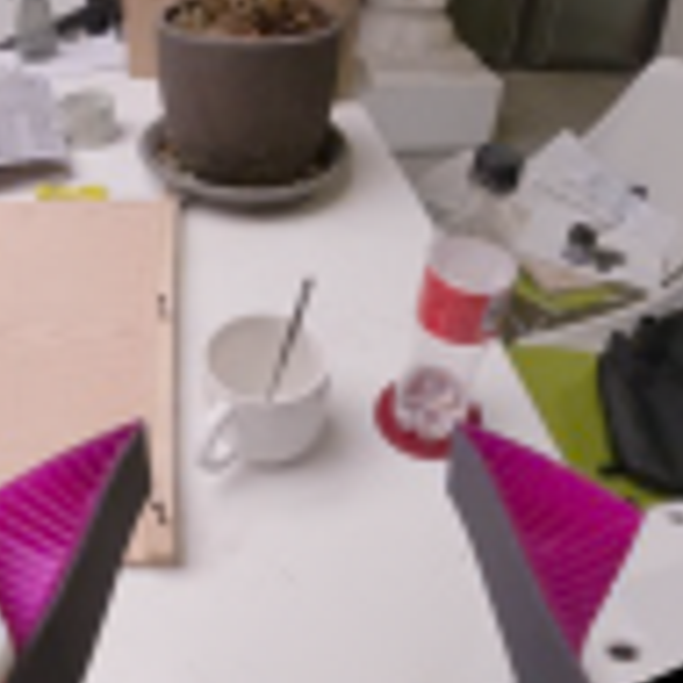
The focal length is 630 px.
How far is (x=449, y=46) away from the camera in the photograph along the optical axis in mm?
2310

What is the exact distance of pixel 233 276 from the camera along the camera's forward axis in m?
0.63

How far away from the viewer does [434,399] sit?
0.46 m

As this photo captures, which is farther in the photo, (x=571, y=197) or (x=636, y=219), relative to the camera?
(x=571, y=197)

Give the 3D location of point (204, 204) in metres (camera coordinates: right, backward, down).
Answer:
(-0.162, -0.721, -0.159)

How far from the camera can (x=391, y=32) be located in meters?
2.22

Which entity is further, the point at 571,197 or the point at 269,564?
the point at 571,197

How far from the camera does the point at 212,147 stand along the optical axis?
680 mm

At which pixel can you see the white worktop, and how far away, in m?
[226, 607], 0.392 m

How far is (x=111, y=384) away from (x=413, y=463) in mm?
256

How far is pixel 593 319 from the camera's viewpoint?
1.06 metres

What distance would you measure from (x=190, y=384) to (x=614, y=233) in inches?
39.40

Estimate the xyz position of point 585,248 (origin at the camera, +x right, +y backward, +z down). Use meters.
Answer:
(0.467, -1.128, -0.160)

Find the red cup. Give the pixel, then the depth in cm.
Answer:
(463,283), 39.4 cm

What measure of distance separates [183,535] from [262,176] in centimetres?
44.1

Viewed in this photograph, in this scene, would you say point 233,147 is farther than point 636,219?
No

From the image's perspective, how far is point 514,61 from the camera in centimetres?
329.0

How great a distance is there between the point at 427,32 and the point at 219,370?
2.20m

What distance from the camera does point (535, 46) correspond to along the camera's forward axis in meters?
3.24
